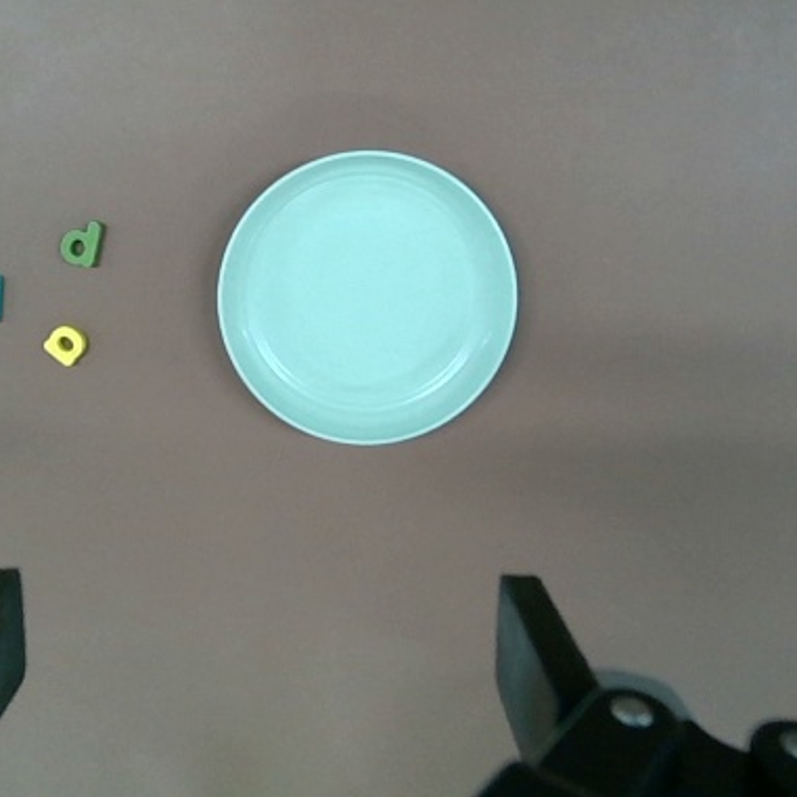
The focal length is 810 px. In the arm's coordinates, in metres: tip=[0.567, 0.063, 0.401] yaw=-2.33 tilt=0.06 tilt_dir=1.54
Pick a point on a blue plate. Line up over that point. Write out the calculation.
Blue plate: pixel (369, 268)
Going straight down, the gripper lands at: (324, 295)
Error right in the picture ≈ 0.030 m
Error up in the picture ≈ 0.018 m
Picture right, in the arm's axes = (cos(yaw), sin(yaw)) = (cos(-2.33), sin(-2.33)) = (-0.688, -0.725)
Picture up, in the arm's axes = (-sin(yaw), cos(yaw)) = (0.725, -0.688)
Move = error right × picture right + error up × picture up = 0.030 × (-0.688, -0.725) + 0.018 × (0.725, -0.688) = (-0.008, -0.034) m
New position = tip + move = (0.567, 0.063) + (-0.008, -0.034) = (0.559, 0.029) m
Distance to move = √((-0.008)² + (-0.034)²) = 0.035 m
Lined up already (within 0.02 m)? 0.035 ≥ 0.02, so no
